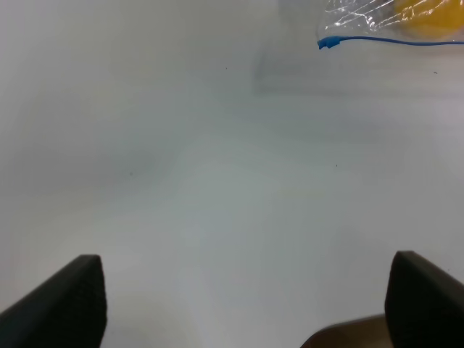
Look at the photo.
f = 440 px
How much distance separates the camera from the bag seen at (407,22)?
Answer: 47.1 cm
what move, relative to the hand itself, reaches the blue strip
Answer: right by 9.6 cm, up by 2.5 cm and forward by 37.5 cm
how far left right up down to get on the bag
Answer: right by 18.0 cm and up by 4.2 cm
